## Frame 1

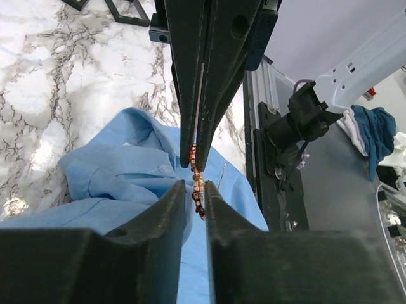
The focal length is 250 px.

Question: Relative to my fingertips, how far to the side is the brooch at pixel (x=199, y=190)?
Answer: Right 3 millimetres

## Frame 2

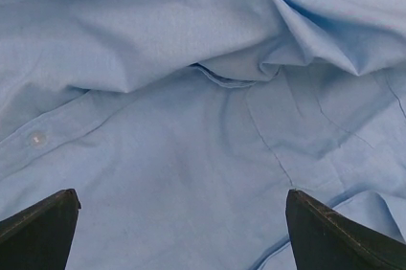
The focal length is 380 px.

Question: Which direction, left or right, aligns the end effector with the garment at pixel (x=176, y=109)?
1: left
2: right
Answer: 1: left

